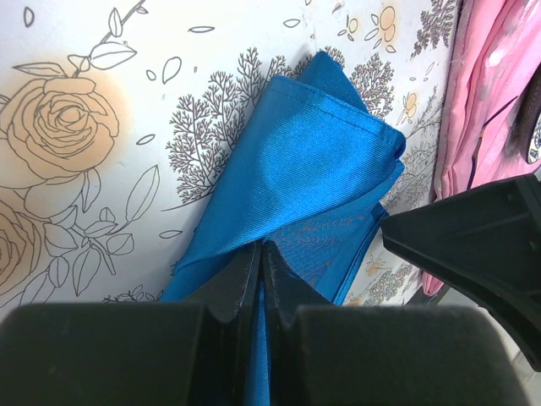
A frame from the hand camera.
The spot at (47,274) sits 99 mm from the camera.
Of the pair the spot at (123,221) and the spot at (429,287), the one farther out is the spot at (429,287).
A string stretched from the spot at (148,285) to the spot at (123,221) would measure 31 mm.
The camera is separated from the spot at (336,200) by 136 mm.
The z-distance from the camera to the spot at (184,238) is 128 mm.
